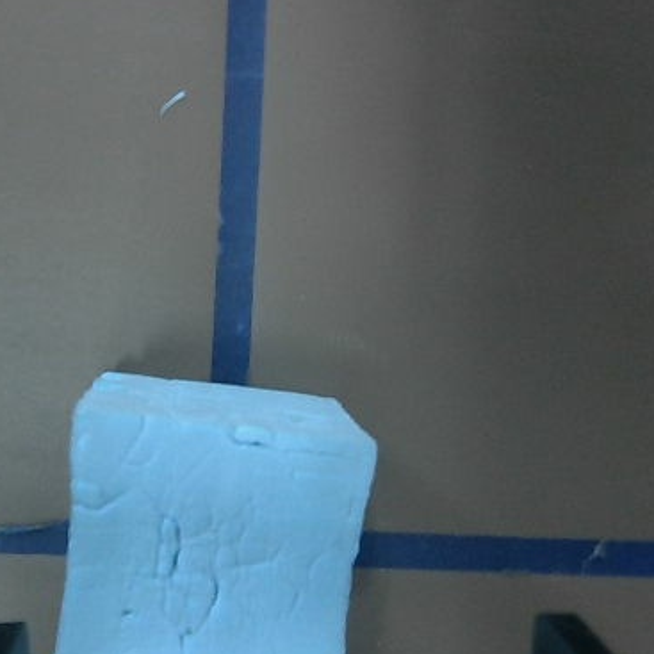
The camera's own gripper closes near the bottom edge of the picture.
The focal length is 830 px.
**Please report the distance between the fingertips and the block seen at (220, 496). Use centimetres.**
3 cm

